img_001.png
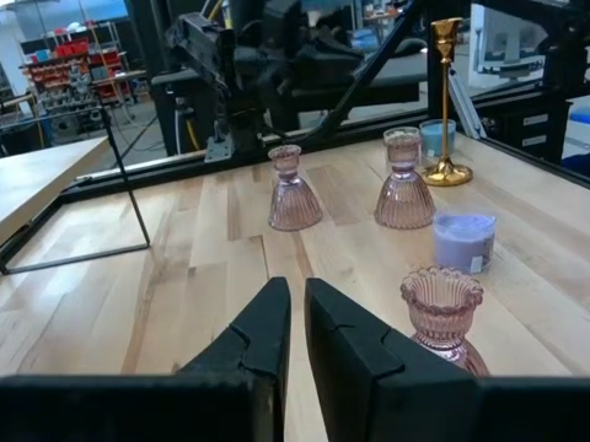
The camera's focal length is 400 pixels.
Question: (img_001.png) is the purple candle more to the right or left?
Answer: Right.

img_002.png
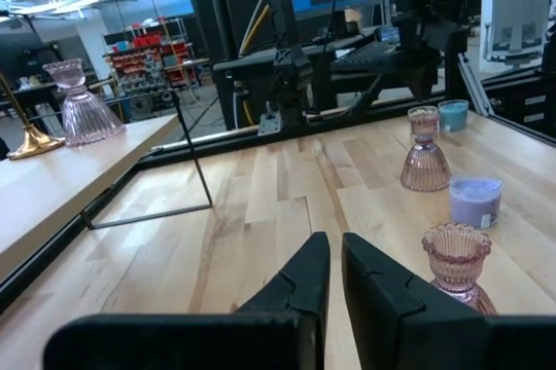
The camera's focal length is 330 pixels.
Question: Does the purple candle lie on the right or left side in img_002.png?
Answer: Right.

